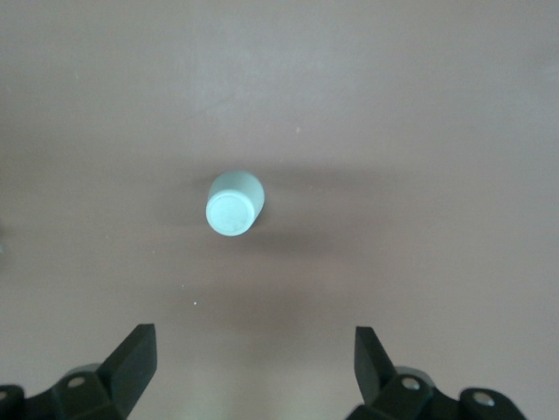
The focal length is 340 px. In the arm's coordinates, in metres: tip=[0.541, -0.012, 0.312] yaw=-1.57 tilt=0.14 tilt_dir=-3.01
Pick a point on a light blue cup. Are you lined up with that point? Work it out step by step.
Light blue cup: at (236, 199)
Where the gripper would land: (267, 197)
Error right in the image ≈ -0.033 m
Error up in the image ≈ 0.018 m
Image right, in the arm's axes = (cos(yaw), sin(yaw)) = (cos(-1.57), sin(-1.57)) = (0.001, -1.000)
Image up, in the arm's axes = (-sin(yaw), cos(yaw)) = (1.000, 0.001)
Move = error right × image right + error up × image up = -0.033 × (0.001, -1.000) + 0.018 × (1.000, 0.001) = (0.018, 0.033) m
New position = tip + move = (0.541, -0.012) + (0.018, 0.033) = (0.559, 0.021) m
Length of the move = √(0.018² + 0.033²) = 0.038 m
Lined up (within 0.02 m)? 0.038 ≥ 0.02, so no
